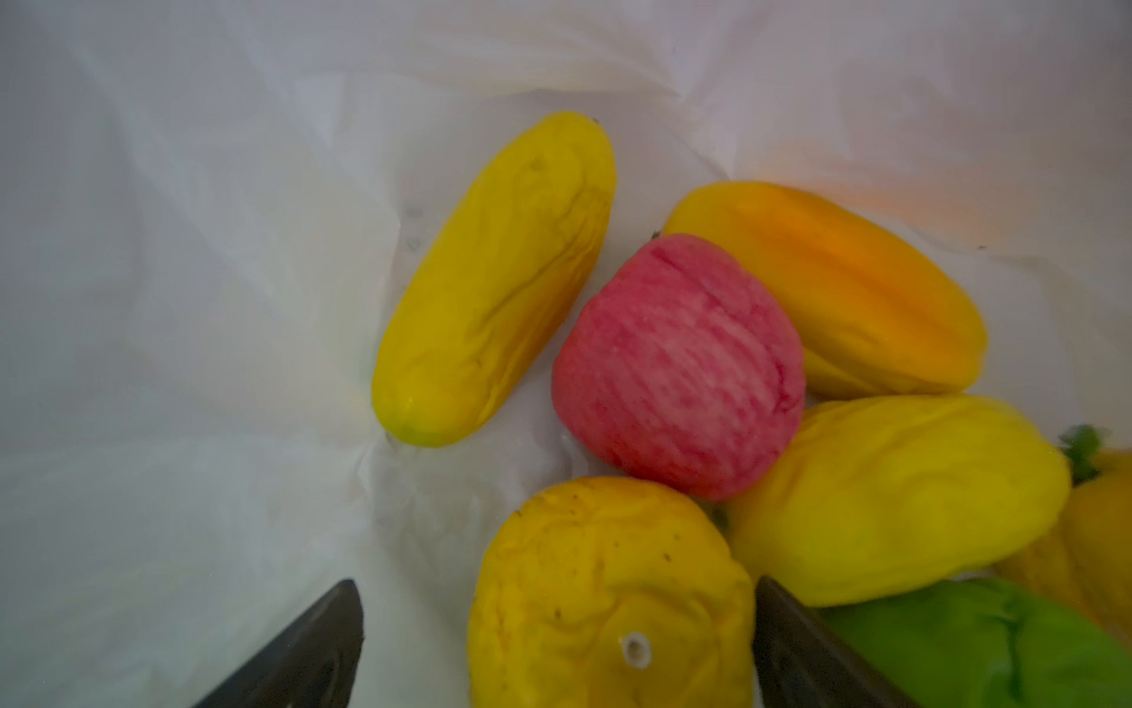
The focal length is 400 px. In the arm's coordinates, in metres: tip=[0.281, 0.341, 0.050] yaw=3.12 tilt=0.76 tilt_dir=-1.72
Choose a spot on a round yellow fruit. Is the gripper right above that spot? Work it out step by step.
Round yellow fruit: pixel (612, 589)
Going straight down, the gripper lands at: (550, 602)
Offset right in the image ≈ 0.008 m
Offset up in the image ≈ 0.007 m
Image right, in the arm's axes = (cos(yaw), sin(yaw)) = (cos(3.12), sin(3.12)) = (-1.000, 0.022)
Image up, in the arm's axes = (-sin(yaw), cos(yaw)) = (-0.022, -1.000)
Move = offset right · image right + offset up · image up = 0.008 · (-1.000, 0.022) + 0.007 · (-0.022, -1.000) = (-0.008, -0.007) m
Target = tip + move = (0.281, 0.341) + (-0.008, -0.007) = (0.273, 0.334) m
Length of the move = √((-0.008)² + (-0.007)²) = 0.011 m
Lined up (within 0.02 m)? 0.011 < 0.02, so yes
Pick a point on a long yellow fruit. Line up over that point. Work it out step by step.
Long yellow fruit: pixel (496, 276)
Going straight down, the gripper lands at: (550, 602)
Offset right in the image ≈ -0.016 m
Offset up in the image ≈ 0.077 m
Image right, in the arm's axes = (cos(yaw), sin(yaw)) = (cos(3.12), sin(3.12)) = (-1.000, 0.022)
Image up, in the arm's axes = (-sin(yaw), cos(yaw)) = (-0.022, -1.000)
Move = offset right · image right + offset up · image up = -0.016 · (-1.000, 0.022) + 0.077 · (-0.022, -1.000) = (0.014, -0.077) m
Target = tip + move = (0.281, 0.341) + (0.014, -0.077) = (0.295, 0.264) m
Length of the move = √(0.014² + (-0.077)²) = 0.078 m
Lined up before the move (within 0.02 m)? 0.078 ≥ 0.02, so no
